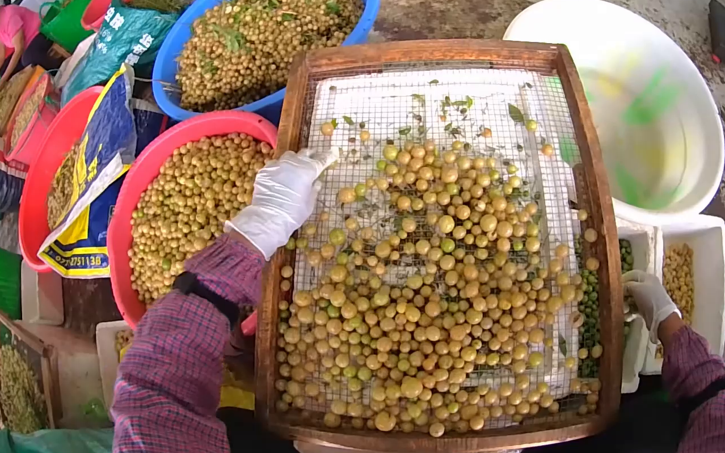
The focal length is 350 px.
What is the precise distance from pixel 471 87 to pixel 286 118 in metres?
0.271

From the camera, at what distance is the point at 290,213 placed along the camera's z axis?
357mm

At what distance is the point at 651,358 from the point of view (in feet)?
1.306

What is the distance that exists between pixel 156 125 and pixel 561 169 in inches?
38.32

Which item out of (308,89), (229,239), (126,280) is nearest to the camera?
(229,239)

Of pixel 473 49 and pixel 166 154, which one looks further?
pixel 166 154

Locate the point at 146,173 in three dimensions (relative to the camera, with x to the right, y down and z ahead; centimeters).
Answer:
(-45.5, -10.2, 62.3)

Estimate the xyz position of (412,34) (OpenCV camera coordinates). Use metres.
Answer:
(0.137, -0.533, 0.855)

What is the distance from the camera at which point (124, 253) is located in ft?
1.948

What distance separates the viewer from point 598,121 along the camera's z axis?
2.074 ft

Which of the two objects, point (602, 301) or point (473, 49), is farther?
point (473, 49)

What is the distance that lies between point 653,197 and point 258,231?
2.531 ft

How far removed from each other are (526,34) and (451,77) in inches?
11.76

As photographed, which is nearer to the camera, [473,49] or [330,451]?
[473,49]

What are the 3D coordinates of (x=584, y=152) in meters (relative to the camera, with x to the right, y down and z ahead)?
(0.292, -0.092, 0.382)

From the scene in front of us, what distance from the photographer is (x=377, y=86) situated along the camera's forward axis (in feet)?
1.594

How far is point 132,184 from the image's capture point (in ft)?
1.999

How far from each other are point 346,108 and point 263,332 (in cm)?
32.7

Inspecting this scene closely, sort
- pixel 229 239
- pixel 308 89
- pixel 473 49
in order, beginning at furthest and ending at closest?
1. pixel 308 89
2. pixel 473 49
3. pixel 229 239

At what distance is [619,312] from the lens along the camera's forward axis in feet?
1.031

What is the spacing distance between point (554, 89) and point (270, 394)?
22.49 inches

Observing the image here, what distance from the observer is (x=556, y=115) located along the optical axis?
0.418m

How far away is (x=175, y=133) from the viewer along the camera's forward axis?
62.7cm
